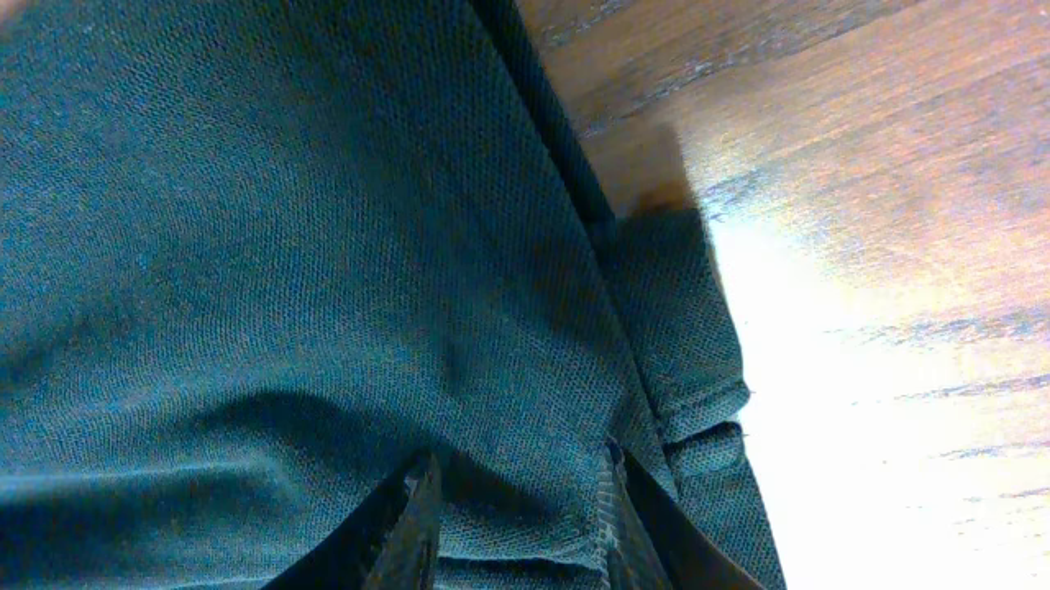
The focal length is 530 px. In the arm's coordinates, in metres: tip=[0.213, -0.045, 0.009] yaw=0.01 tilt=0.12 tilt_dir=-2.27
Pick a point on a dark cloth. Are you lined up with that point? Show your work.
Dark cloth: pixel (330, 279)
Spot straight below the gripper: (523, 444)
Offset right in the picture ≈ -0.035 m
Offset up in the picture ≈ 0.032 m
Picture right, in the arm's axes = (cos(yaw), sin(yaw)) = (cos(0.01), sin(0.01)) = (1.000, 0.010)
Picture up, in the arm's axes = (-sin(yaw), cos(yaw)) = (-0.010, 1.000)
Move = offset right * picture right + offset up * picture up = -0.035 * (1.000, 0.010) + 0.032 * (-0.010, 1.000) = (-0.035, 0.032) m
New position = tip + move = (0.213, -0.045) + (-0.035, 0.032) = (0.178, -0.013) m
Distance to move = sqrt((-0.035)^2 + 0.032^2) = 0.047 m
Lined up (within 0.02 m)? 0.047 >= 0.02, so no
